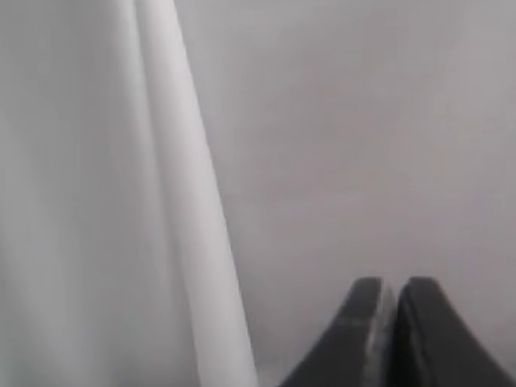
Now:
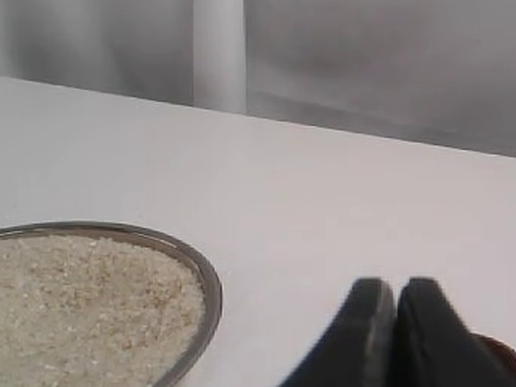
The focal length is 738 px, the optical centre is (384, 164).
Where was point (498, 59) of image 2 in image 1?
out of view
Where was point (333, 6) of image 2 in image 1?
[336, 296]
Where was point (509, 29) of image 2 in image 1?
out of view
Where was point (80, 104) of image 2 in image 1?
out of view
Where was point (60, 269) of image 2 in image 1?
out of view
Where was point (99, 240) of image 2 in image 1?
out of view
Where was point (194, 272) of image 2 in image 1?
out of view
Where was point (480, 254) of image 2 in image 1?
out of view
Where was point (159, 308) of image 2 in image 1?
out of view
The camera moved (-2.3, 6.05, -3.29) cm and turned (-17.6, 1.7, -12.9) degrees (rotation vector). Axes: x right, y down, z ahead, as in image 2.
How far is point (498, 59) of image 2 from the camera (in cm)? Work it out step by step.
Same point in image 1: out of view, so can't triangulate
Estimated depth ≈ 83.6 cm
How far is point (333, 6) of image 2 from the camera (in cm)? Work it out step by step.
Same point in image 1: (336, 296)
Lens distortion: small
Without the rotation = (336, 296) rotated by (17.6, -1.7, 12.9) degrees = (312, 53)
Disparity in y = 53 - 6 = 47 px
Pixels from centre = 53 - 164 = -111 px
Depth = (focal length * move down - pixels from centre * move ahead) / disparity = (738 * 6.05 - (-111) * (-3.29)) / 47 = (4464.9 - 365.19) / 47 = 4099.71 / 47 = 87.2 cm
